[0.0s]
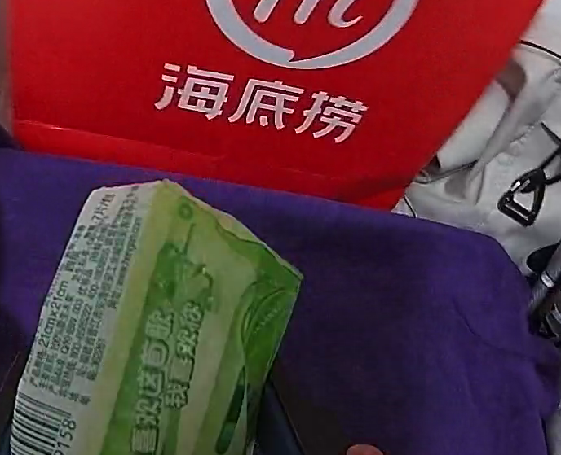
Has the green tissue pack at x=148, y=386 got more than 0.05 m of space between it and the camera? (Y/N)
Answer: Y
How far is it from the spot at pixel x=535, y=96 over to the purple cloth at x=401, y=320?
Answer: Around 0.159 m
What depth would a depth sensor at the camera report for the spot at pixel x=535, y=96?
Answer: Around 0.269 m
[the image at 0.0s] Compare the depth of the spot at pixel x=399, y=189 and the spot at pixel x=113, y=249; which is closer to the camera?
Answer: The spot at pixel x=113, y=249
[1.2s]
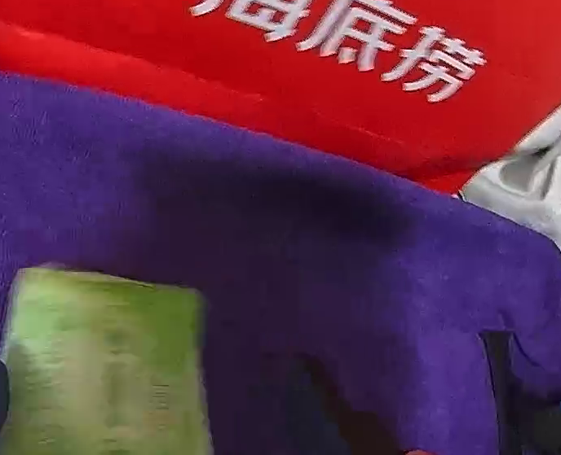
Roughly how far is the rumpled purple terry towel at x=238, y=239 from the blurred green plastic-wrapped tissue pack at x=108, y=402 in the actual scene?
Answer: Around 0.084 m
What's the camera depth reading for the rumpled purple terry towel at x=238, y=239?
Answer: Around 0.186 m
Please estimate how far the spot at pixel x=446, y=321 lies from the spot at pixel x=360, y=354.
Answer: Around 0.062 m
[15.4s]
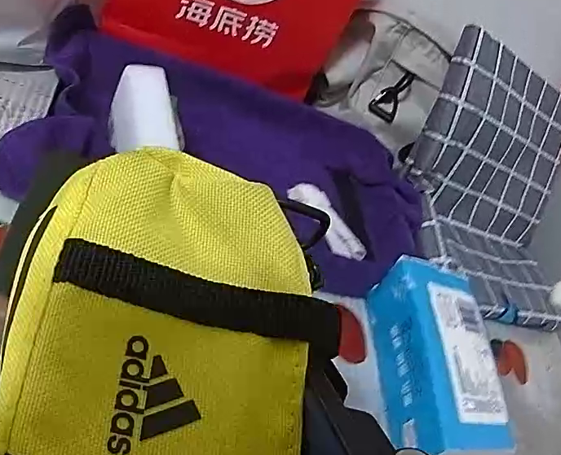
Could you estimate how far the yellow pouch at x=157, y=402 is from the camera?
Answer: Around 0.089 m
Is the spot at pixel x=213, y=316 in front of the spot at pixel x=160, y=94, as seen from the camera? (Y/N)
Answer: Y
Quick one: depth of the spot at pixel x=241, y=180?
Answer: Around 0.121 m
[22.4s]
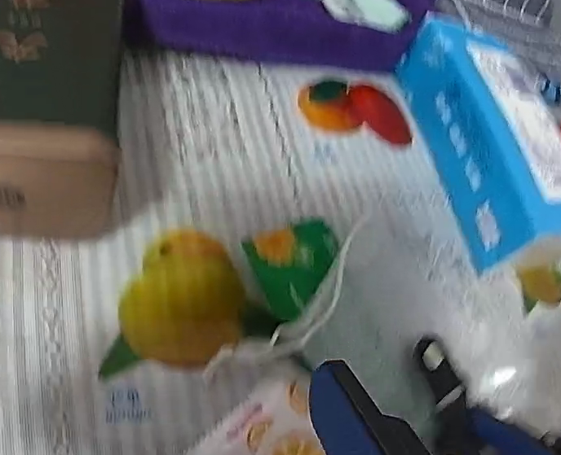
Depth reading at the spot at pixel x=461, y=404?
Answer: Around 0.222 m
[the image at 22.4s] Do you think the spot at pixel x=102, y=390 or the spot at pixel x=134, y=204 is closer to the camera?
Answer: The spot at pixel x=102, y=390
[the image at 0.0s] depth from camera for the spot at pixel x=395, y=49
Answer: Around 0.205 m
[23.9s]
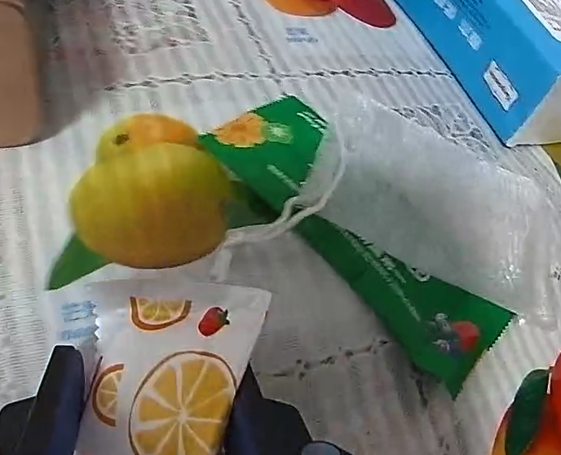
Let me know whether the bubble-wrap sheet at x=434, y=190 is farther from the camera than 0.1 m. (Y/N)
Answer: Y
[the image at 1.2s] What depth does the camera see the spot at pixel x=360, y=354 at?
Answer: Around 0.202 m
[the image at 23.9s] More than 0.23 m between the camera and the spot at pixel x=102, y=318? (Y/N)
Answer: N
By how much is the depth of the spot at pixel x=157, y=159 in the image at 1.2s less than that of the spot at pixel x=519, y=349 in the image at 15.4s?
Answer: 0.351 m
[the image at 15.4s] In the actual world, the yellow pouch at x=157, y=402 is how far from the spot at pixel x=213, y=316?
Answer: Around 0.021 m
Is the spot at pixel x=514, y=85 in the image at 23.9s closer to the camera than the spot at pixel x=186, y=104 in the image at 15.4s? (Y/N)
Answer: Y
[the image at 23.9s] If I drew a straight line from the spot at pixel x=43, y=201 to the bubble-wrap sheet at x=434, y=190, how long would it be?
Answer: Around 0.148 m
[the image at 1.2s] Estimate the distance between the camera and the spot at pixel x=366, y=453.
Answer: Around 0.082 m
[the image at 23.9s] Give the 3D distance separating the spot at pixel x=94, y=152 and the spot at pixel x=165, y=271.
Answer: Around 0.051 m
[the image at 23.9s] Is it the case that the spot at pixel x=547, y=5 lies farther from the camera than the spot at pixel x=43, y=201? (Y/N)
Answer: Y
